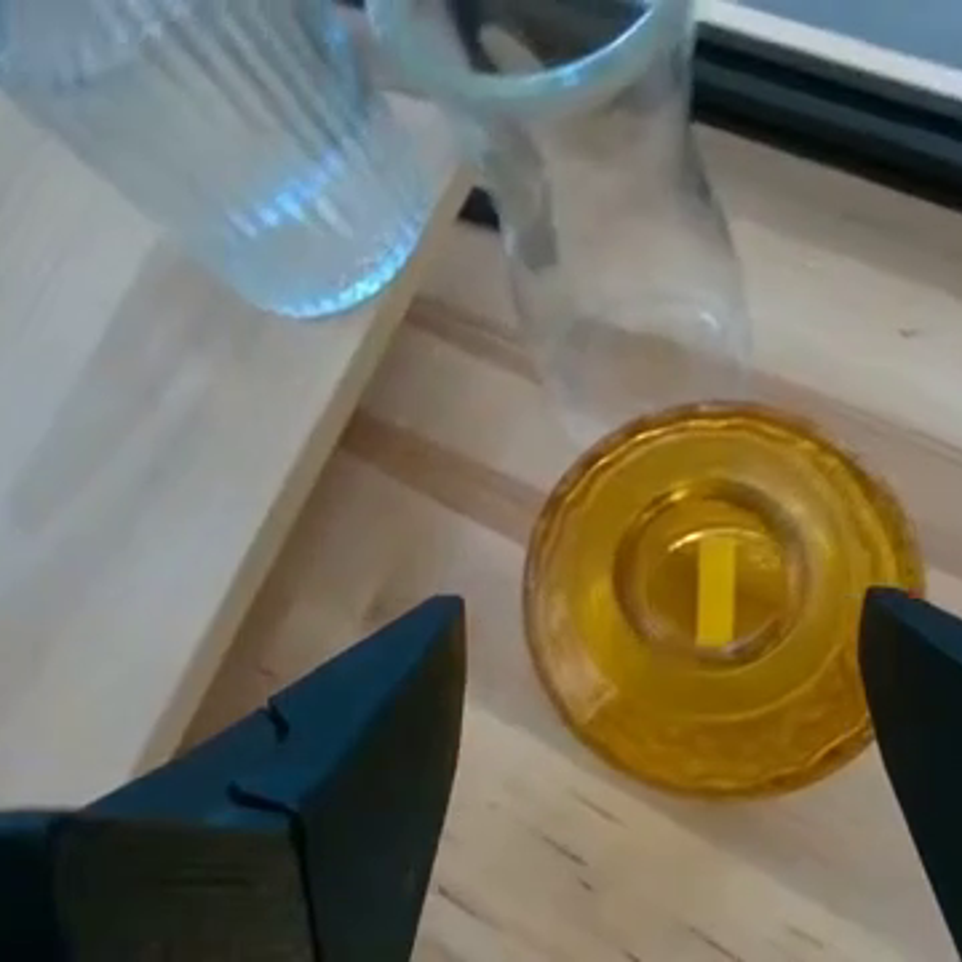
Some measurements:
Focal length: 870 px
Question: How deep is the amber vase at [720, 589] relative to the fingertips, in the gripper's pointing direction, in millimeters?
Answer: 33 millimeters

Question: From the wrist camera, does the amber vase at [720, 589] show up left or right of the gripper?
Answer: Right

